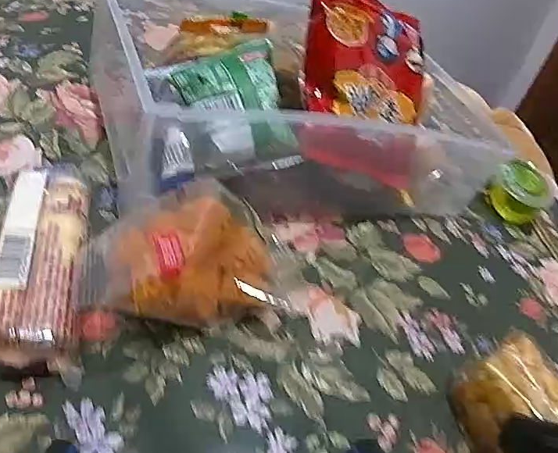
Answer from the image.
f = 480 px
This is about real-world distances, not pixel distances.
Input: need distance pixel 405,379 to pixel 407,103
Output: 166 millimeters
Input: Estimate the distance between the camera and pixel 328,308.
Output: 223 millimeters
Input: Taking depth into account, what's the distance between pixel 209,190 and pixel 438,434?
Output: 144 millimeters
Input: does pixel 15,325 sit closer to the lens than pixel 541,197 does
Output: Yes
Input: Depth of pixel 405,379 from the viewer?
Output: 204 millimeters
